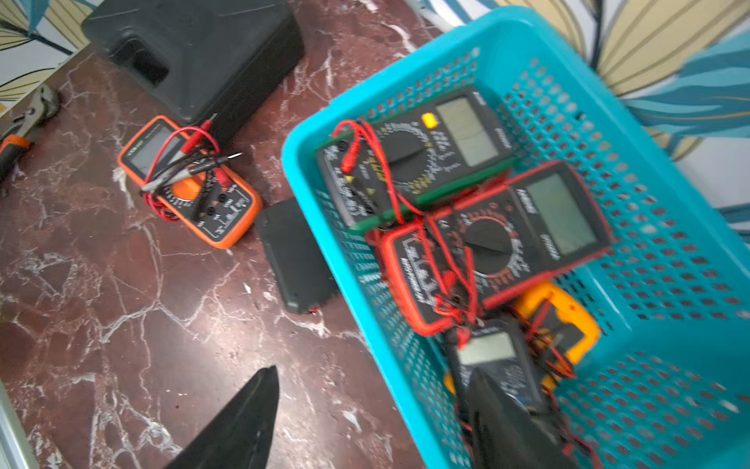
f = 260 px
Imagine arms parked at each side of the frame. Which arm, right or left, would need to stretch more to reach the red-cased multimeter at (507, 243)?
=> left
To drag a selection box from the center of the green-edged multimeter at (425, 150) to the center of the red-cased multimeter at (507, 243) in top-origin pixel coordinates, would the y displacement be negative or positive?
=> positive
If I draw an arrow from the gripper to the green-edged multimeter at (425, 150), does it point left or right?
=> right
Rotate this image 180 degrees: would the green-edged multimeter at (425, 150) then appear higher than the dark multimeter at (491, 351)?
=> no
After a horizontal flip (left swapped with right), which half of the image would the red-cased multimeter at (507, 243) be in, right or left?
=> left
